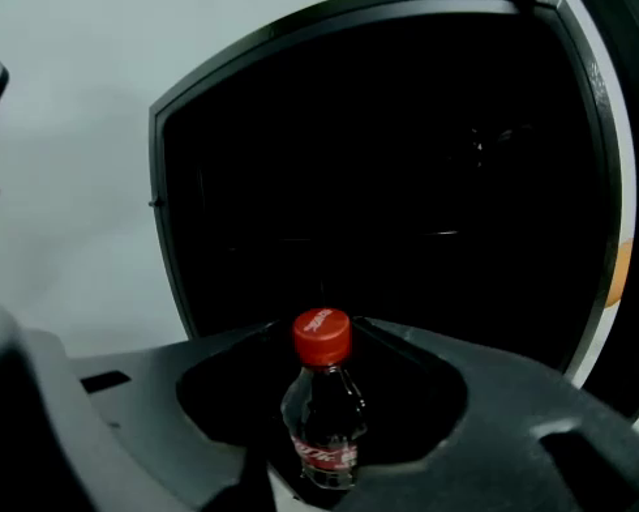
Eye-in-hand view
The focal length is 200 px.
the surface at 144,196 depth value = 37.3 cm
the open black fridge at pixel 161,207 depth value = 16.0 cm
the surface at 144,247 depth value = 38.8 cm
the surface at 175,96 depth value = 12.5 cm
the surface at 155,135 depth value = 14.1 cm
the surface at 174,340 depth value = 45.7 cm
